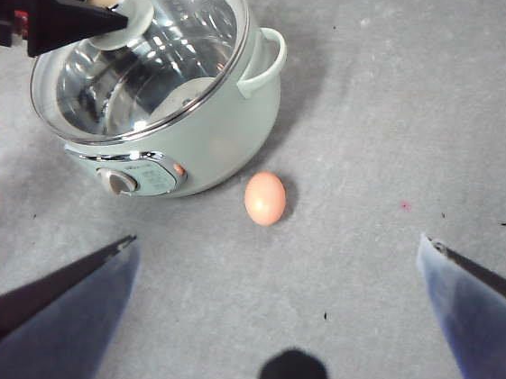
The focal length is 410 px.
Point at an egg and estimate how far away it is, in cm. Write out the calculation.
Position in the image: (264, 199)
Endpoints: (265, 171), (265, 225)
Size in pixels = 225 - 171 = 54 px
Actual size ≈ 5.7 cm
Distance from the camera = focal length * actual size / size in pixels = 410 * 5.7 / 54 = 43.3 cm
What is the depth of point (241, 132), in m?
0.414
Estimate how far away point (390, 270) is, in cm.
38.3
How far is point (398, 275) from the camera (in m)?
0.379
